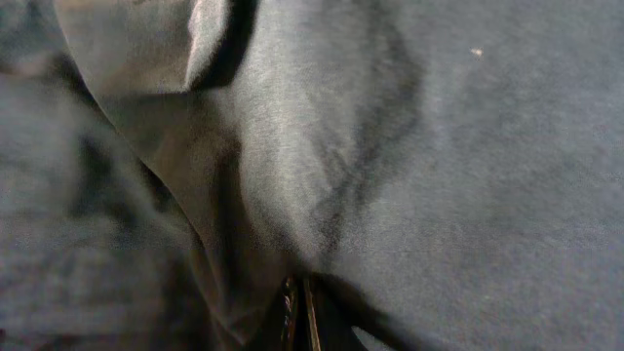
[request] Give me the range from the camera to the point at [197, 157]. Tell me briefly.
[reply] The point at [197, 157] has a depth from the camera of 11.0 cm.
[request] Quick one: depth of the point at [472, 266]? Tell me briefly.
[reply] The estimated depth of the point at [472, 266] from the camera is 7.5 cm.
[request] Estimate depth: the point at [193, 145]. Tell me briefly.
[reply] From the viewpoint of this photo, the point at [193, 145] is 11.1 cm away.
[request] depth from camera for the point at [247, 96]
Tell me briefly.
[reply] In camera coordinates, the point at [247, 96] has a depth of 10.1 cm.
[request] Tell me the distance from the viewpoint to the point at [525, 204]. Tell me briefly.
[reply] In camera coordinates, the point at [525, 204] has a depth of 7.0 cm.
[request] Give me the depth of the point at [444, 218]. Tell me briefly.
[reply] Along the camera's viewing axis, the point at [444, 218] is 7.7 cm out.
